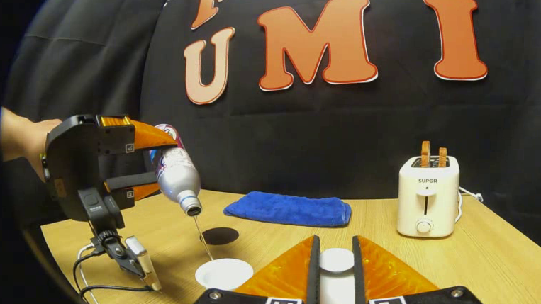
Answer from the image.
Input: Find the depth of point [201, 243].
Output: about 43.5 centimetres
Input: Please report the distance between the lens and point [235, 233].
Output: about 48.2 centimetres
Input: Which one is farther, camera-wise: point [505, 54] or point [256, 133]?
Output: point [256, 133]
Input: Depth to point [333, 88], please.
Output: about 54.3 centimetres
